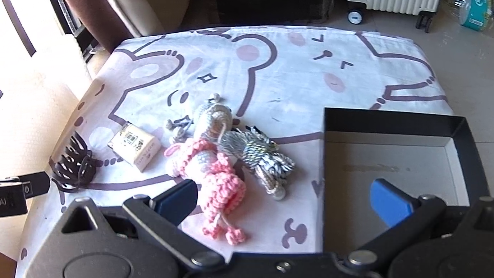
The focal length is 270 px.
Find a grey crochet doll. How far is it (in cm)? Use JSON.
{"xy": [251, 147], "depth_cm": 32.3}
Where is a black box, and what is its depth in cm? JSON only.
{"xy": [423, 153], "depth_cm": 34.1}
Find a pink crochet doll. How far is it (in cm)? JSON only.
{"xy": [195, 158], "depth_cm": 29.8}
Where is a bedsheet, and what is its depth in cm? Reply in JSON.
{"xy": [277, 77], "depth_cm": 45.3}
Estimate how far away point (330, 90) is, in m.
0.43
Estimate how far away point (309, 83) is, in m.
0.44
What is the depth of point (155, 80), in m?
0.47
